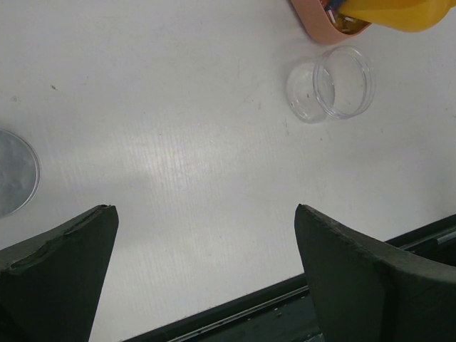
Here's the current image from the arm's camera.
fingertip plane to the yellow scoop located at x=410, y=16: 0.248 m.
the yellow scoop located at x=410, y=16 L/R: Right.
